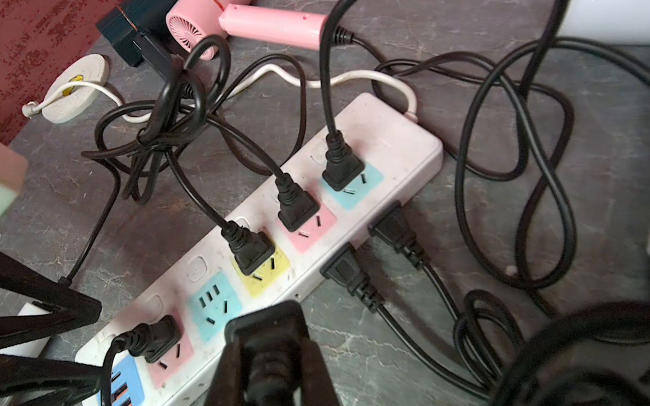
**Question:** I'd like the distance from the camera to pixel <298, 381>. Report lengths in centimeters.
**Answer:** ~8.2cm

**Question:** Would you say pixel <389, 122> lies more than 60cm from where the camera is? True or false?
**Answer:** False

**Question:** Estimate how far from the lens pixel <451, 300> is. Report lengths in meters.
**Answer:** ~0.213m

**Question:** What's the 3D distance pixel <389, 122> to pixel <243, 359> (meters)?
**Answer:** ~0.197m

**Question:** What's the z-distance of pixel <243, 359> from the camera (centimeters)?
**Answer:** ~8.9cm

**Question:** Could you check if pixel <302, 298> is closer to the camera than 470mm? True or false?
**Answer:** True

